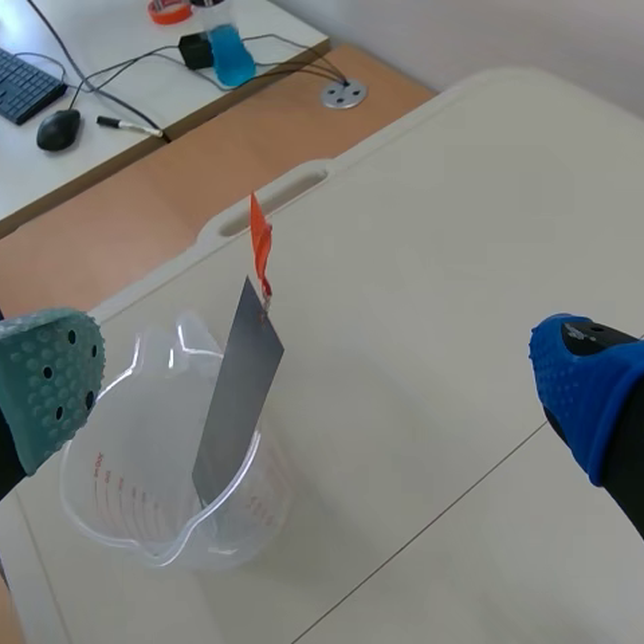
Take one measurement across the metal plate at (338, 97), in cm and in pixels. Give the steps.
Real span ≈ 7.3 cm
Edge pixels: (322, 99), (367, 89)
Span in the image = √((367 − 322)² + (99 − 89)²) = 46 px
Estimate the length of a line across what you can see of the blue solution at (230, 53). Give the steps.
Real span ≈ 5.6 cm
Edge pixels: (214, 62), (244, 47)
Span in the image = √((244 − 214)² + (62 − 47)²) = 34 px
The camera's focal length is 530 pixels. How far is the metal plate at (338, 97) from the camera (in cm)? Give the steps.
Depth = focal length × real span / span in the image = 530 × 7.3 / 46 = 84.1 cm
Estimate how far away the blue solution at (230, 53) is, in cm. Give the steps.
Depth = focal length × real span / span in the image = 530 × 5.6 / 34 = 87.3 cm
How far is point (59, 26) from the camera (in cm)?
107.4
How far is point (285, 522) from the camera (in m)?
0.287
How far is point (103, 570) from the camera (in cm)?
28.6
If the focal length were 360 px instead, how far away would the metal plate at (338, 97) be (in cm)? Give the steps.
Depth = focal length × real span / span in the image = 360 × 7.3 / 46 = 57.1 cm
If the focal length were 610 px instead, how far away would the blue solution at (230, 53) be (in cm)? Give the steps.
Depth = focal length × real span / span in the image = 610 × 5.6 / 34 = 100.5 cm
